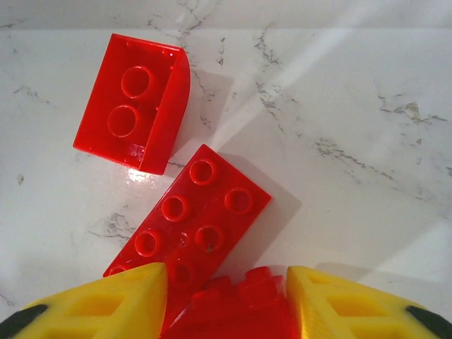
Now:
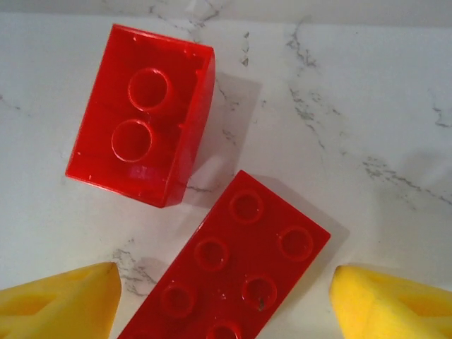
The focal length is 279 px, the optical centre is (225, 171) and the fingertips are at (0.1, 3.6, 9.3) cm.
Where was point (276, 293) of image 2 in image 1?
[221, 240]
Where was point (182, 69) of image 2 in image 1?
[161, 66]
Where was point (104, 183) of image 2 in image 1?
[101, 153]
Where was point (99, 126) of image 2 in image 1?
[99, 110]
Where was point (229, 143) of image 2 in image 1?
[205, 127]
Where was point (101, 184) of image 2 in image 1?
[98, 153]
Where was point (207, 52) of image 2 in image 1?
[178, 52]
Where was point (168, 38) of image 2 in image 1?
[151, 42]
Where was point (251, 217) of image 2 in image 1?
[205, 179]
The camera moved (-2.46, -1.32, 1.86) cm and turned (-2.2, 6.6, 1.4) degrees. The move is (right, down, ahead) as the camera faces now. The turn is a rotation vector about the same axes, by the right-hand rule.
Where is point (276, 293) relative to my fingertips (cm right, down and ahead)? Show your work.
In image 1: (221, 240)
Lens distortion: small
With the camera's turn undone = (221, 240) rotated by (2.2, -6.6, -1.4) degrees = (190, 230)
Disparity in x = 190 − 276 = -86 px
Pixels from centre = 190 − 225 = -35 px
Depth = (focal length × move right − pixels from centre × move ahead) ÷ disparity = (279 × (-2.46) − (-35) × 1.86) ÷ (-86) = (-686.34 − (-65.1)) ÷ (-86) = -621.24 ÷ (-86) = 7.2 cm
Right of the camera = (x − centre x) × depth ÷ focal length = (276 − 225) × 7.2 ÷ 279 = 1.3 cm
Down from the camera = (y − centre y) × depth ÷ focal length = (293 − 171) × 7.2 ÷ 279 = 3.1 cm
From the fingertips = (right, down, depth) − fingertips = (1.3, 3.1, 7.2) − (0.1, 3.6, 9.3) = (1.2, -0.5, -2.1) cm
Would the fingertips close on that exact spot? maybe
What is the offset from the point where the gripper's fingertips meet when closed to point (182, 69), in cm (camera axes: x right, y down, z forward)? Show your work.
In image 1: (161, 66)
Lens distortion: small
With the camera's turn undone = (161, 66) rotated by (2.2, -6.6, -1.4) degrees = (122, 52)
Disparity in x = 122 − 182 = -60 px
Pixels from centre = 122 − 225 = -103 px
Depth = (focal length × move right − pixels from centre × move ahead) ÷ disparity = (279 × (-2.46) − (-103) × 1.86) ÷ (-60) = (-686.34 − (-191.58)) ÷ (-60) = -494.76 ÷ (-60) = 8.2 cm
Right of the camera = (x − centre x) × depth ÷ focal length = (182 − 225) × 8.2 ÷ 279 = -1.3 cm
Down from the camera = (y − centre y) × depth ÷ focal length = (69 − 171) × 8.2 ÷ 279 = -3.0 cm
From the fingertips = (right, down, depth) − fingertips = (-1.3, -3.0, 8.2) − (0.1, 3.6, 9.3) = (-1.4, -6.6, -1.1) cm
Would the fingertips close on that exact spot? no
